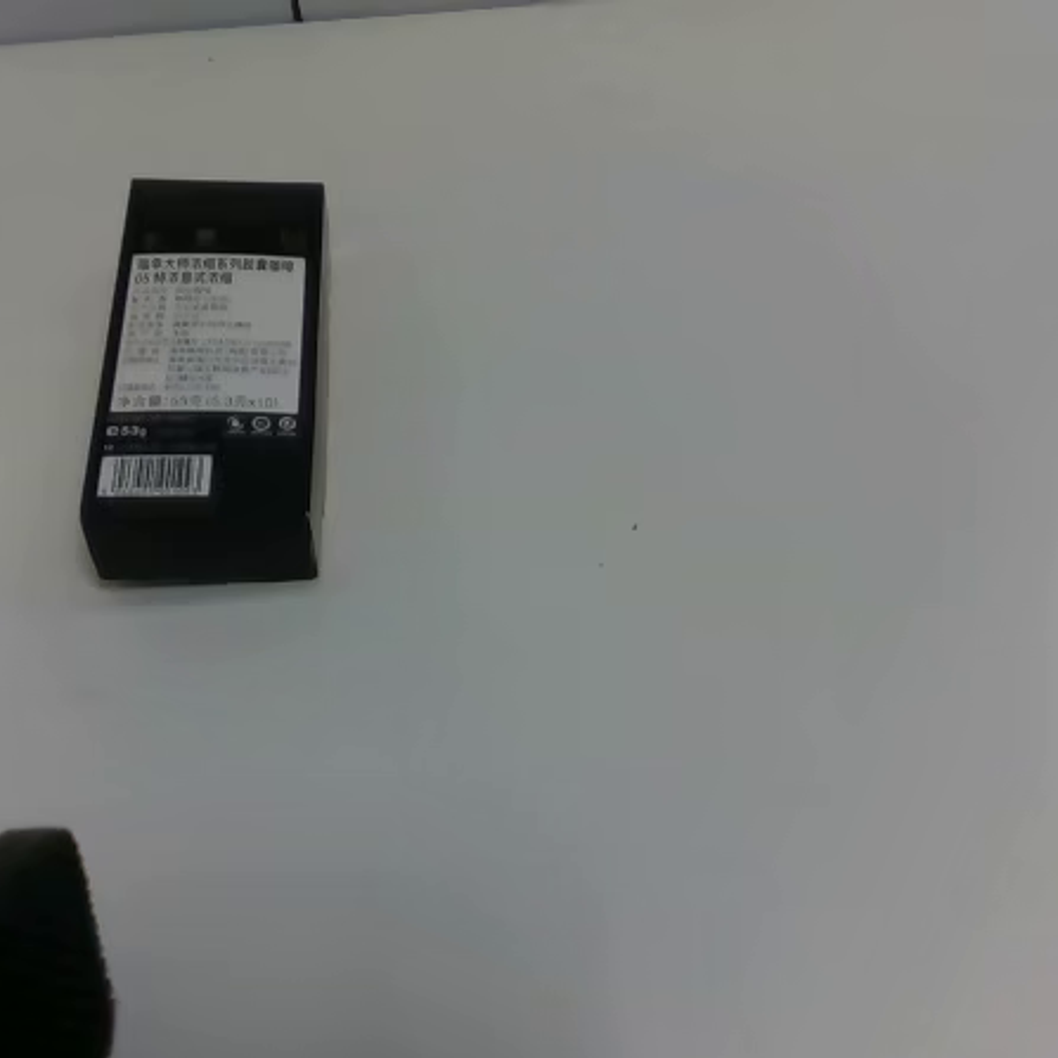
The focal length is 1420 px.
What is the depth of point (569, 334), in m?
0.52
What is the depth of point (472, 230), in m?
0.55
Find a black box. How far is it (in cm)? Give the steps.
Location: (211, 382)
Edge pixels: (102, 380), (320, 387)
Size in pixels = sqrt((320 - 102)^2 + (387 - 380)^2) = 218 px
Actual size ≈ 6.8 cm
Distance from the camera = focal length * actual size / size in pixels = 1420 * 6.8 / 218 = 44.3 cm
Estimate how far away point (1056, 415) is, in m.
0.48
